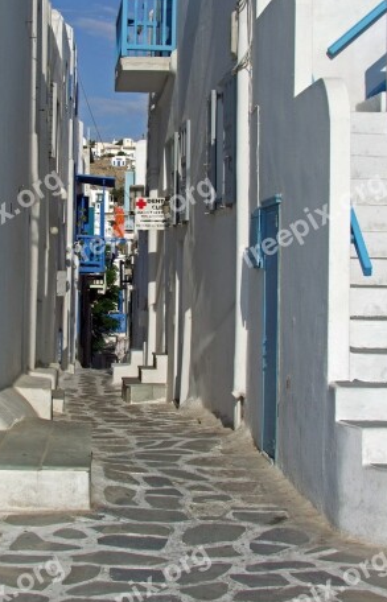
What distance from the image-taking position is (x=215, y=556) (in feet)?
20.2

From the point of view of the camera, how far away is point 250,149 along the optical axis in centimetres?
1055

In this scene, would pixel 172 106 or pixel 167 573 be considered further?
pixel 172 106

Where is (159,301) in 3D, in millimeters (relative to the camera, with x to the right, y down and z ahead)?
(-657, 12, 19816)

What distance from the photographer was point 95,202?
136 ft

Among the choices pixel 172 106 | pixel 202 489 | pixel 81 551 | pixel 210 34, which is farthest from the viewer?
pixel 172 106

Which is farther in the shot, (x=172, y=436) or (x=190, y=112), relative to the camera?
(x=190, y=112)

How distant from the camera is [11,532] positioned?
6.47 m

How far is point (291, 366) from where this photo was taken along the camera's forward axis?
8136 millimetres

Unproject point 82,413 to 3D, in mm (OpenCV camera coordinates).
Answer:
(-1505, 1530, 14073)

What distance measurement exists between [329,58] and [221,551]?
6.11 metres

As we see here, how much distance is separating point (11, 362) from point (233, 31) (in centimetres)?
428

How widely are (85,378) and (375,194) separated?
13817mm

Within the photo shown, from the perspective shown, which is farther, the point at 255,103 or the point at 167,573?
the point at 255,103

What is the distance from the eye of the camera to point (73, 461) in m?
7.31

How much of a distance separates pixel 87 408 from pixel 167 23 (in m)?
6.91

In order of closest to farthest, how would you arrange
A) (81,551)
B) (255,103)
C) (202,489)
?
(81,551)
(202,489)
(255,103)

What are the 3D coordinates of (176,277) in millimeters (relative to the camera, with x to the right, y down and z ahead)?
(-278, -374, 16730)

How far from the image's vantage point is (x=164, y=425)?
12.5m

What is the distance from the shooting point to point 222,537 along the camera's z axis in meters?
6.58

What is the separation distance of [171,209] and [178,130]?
4.31ft

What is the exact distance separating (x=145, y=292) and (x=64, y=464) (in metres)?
15.9

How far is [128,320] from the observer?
42194 millimetres
